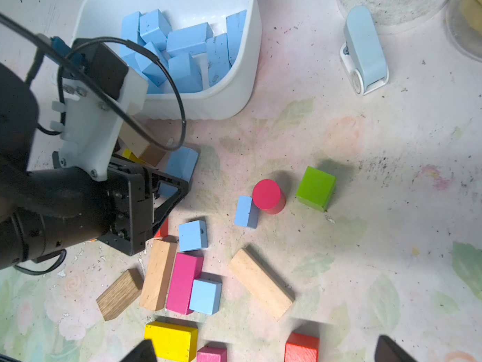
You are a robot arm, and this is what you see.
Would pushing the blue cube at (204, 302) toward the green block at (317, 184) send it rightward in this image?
yes
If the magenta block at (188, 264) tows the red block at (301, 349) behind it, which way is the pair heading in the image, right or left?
left
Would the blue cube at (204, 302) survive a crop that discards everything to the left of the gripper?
no
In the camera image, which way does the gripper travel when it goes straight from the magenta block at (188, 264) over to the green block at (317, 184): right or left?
right
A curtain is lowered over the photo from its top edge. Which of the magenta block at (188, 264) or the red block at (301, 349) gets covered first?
the magenta block
